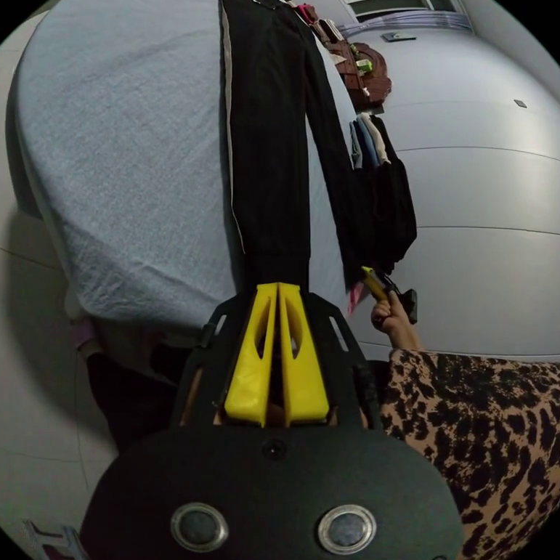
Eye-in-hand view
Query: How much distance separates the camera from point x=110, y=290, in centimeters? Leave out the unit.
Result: 18.8
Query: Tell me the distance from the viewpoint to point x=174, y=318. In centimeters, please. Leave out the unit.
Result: 25.0
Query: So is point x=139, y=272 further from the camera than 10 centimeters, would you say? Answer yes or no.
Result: yes
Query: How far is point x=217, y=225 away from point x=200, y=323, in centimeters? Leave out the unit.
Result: 15.1
